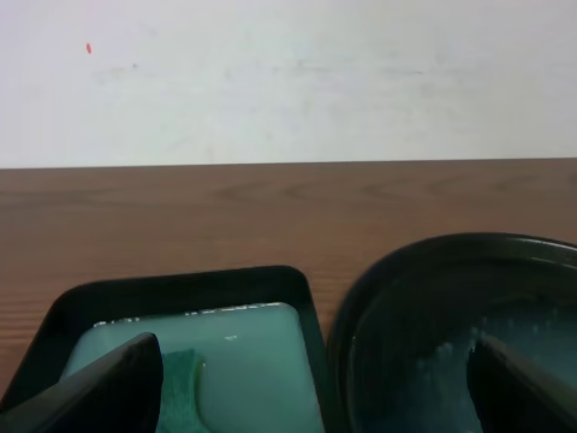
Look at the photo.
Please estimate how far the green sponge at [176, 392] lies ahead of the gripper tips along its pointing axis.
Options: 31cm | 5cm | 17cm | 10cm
10cm
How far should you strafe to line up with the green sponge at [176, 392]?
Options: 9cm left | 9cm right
9cm left
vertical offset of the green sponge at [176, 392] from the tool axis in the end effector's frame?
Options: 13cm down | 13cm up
13cm down
